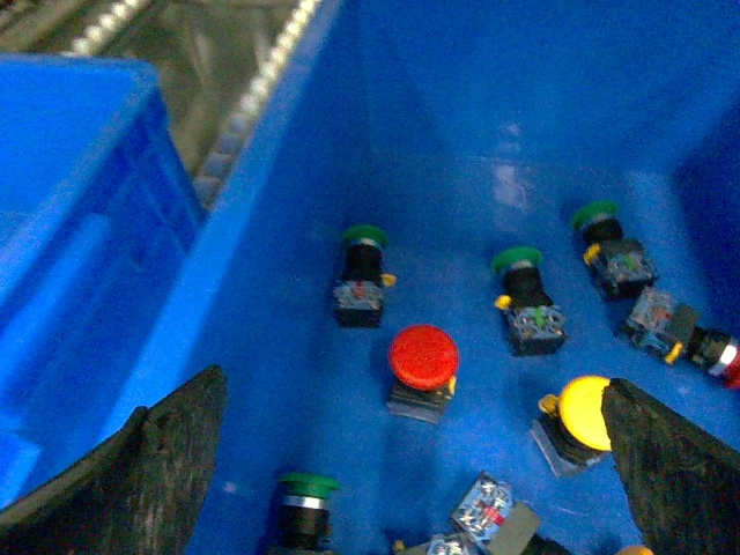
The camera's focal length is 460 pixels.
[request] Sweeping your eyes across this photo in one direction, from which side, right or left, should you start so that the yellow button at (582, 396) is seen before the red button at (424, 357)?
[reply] right
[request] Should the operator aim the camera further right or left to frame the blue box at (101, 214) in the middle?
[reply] left
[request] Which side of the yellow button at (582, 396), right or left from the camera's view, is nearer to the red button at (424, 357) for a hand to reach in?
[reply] left
